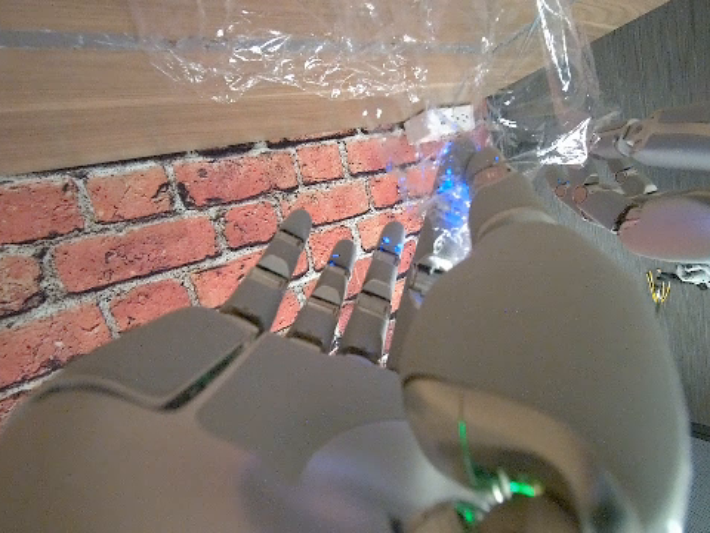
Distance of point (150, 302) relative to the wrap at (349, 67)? 14.9 in
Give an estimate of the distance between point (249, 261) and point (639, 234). 19.2 in
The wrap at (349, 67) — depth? 14.0 in
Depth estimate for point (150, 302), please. 18.6 in
